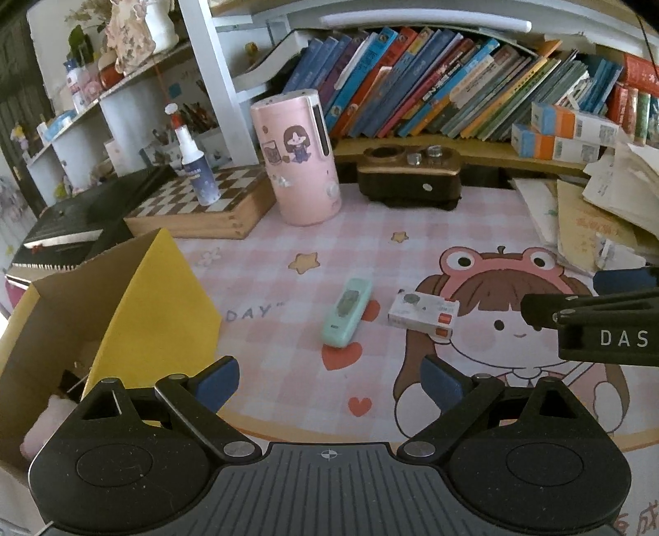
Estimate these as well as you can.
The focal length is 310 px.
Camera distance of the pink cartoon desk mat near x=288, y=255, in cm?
Maybe 35.8 cm.
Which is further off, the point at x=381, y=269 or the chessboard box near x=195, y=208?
Probably the chessboard box near x=195, y=208.
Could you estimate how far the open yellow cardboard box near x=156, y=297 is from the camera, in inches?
That's 7.8 in.
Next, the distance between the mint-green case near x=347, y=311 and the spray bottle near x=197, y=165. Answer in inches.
It's about 11.1 in.
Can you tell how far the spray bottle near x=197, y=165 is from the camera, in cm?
About 35.7 cm from the camera.
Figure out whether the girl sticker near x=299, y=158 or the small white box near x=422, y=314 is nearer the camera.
Closer: the small white box
